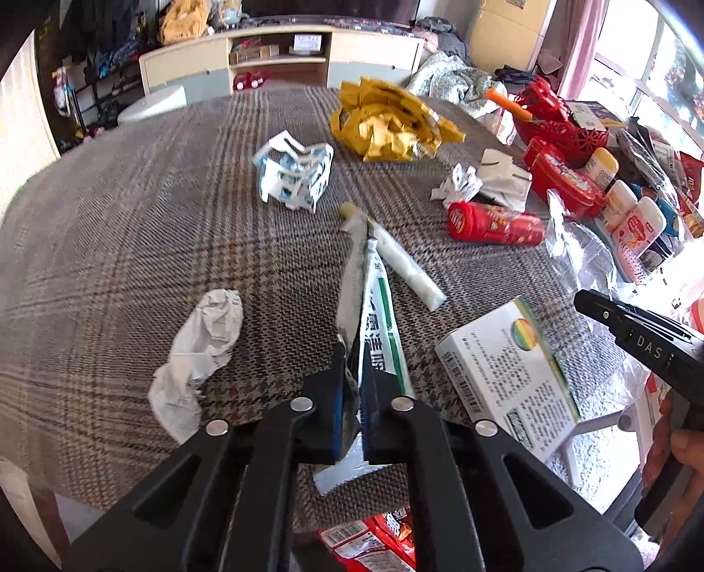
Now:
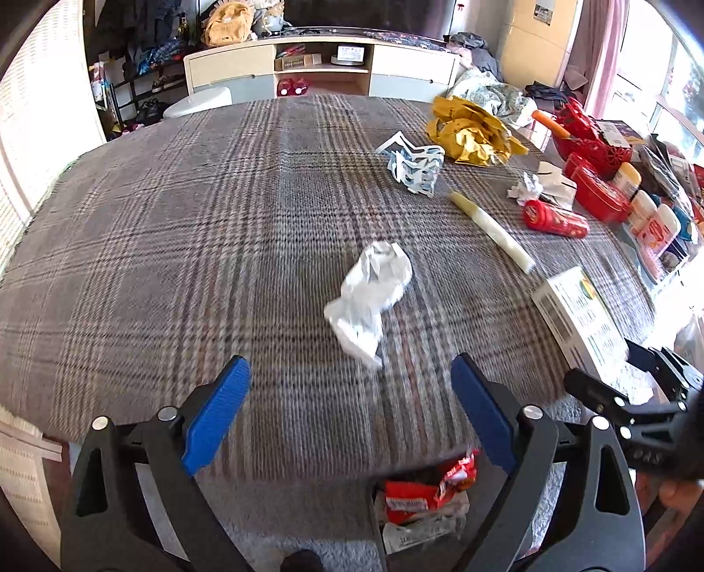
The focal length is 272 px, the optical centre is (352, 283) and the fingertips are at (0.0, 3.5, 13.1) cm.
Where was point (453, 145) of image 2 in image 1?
[356, 140]
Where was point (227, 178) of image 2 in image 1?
[115, 211]
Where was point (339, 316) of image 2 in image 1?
[160, 386]
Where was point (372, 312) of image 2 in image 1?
[187, 384]
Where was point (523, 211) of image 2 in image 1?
[447, 218]
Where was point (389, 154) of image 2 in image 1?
[262, 164]
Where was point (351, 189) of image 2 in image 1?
[220, 213]
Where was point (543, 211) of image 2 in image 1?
[472, 216]
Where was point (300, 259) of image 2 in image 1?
[148, 311]
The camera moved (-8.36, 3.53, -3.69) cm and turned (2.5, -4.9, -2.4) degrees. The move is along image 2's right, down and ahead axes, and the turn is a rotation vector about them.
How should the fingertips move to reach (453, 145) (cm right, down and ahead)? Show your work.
Match in image 1: (356, 140)
Lens distortion: too large to triangulate
Depth ≈ 25.9 cm
Right of the camera ≈ 11.3 cm
Down from the camera ≈ -15.3 cm
From the fingertips = (right, down, depth) − fingertips = (11.3, -15.3, 25.9) − (0.0, 3.5, 13.1) = (11.3, -18.8, 12.8) cm
Between the fingers? no
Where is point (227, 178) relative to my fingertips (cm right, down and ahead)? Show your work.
Match in image 1: (115, 211)
Lens distortion: too large to triangulate
Depth ≈ 23.9 cm
Right of the camera ≈ -12.6 cm
Down from the camera ≈ -10.6 cm
From the fingertips = (right, down, depth) − fingertips = (-12.6, -10.6, 23.9) − (0.0, 3.5, 13.1) = (-12.6, -14.1, 10.8) cm
Between the fingers? no
